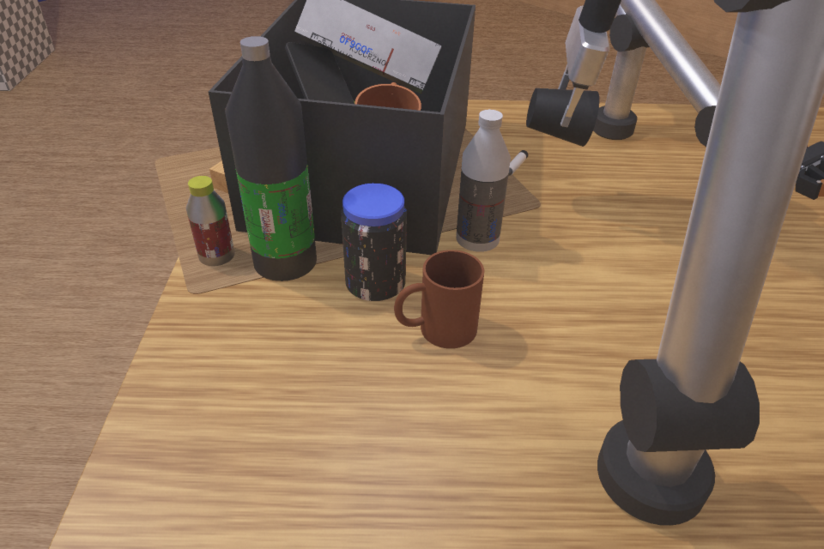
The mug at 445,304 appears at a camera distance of 74.3 cm.
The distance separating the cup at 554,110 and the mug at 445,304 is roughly 35.1 cm.
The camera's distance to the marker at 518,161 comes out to 109.4 cm.
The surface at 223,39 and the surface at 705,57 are 237.9 cm apart.
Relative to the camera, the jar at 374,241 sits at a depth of 77.8 cm.
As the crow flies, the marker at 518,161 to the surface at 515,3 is 297.8 cm.
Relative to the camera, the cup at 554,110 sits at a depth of 90.6 cm.
